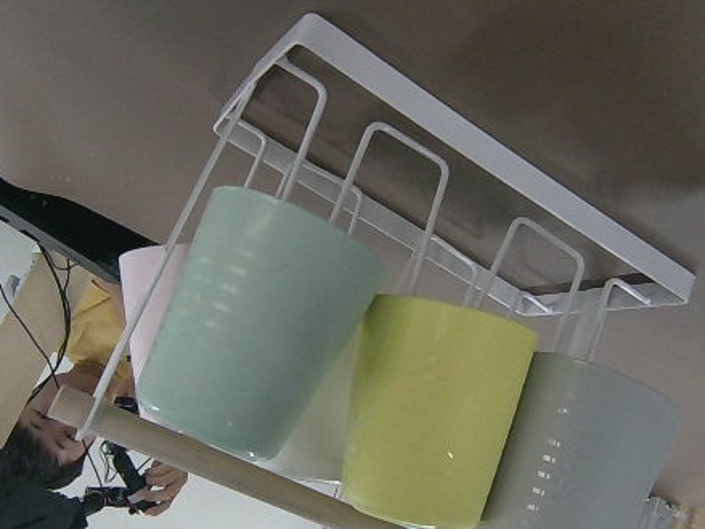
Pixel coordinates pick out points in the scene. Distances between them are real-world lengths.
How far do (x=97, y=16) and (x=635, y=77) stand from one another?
0.254m

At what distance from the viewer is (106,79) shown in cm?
43.2

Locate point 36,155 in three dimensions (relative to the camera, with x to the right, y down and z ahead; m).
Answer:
(-0.262, -0.090, 0.626)

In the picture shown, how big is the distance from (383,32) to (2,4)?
0.229 meters

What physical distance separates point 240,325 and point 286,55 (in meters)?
0.137

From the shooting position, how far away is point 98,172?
0.610 meters

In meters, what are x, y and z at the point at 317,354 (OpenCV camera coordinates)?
(-0.012, 0.032, 0.263)

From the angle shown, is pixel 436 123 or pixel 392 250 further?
pixel 392 250

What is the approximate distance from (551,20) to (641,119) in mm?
56

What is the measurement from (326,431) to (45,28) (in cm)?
25.9

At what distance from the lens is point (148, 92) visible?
425 millimetres

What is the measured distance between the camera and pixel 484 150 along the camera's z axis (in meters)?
0.319

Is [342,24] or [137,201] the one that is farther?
[137,201]

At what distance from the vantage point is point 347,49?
11.60 inches

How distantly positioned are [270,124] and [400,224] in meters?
0.100

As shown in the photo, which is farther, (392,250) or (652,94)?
(392,250)

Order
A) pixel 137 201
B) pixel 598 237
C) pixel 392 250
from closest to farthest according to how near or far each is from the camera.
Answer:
pixel 598 237 < pixel 392 250 < pixel 137 201

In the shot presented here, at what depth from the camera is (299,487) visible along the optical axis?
33.0cm

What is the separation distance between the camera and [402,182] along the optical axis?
40.2 centimetres

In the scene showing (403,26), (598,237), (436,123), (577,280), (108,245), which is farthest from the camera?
(108,245)

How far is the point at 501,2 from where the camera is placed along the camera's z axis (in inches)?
9.64

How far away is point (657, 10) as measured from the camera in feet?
0.728

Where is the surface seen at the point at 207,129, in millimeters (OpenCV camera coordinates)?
(-84, -79, 440)
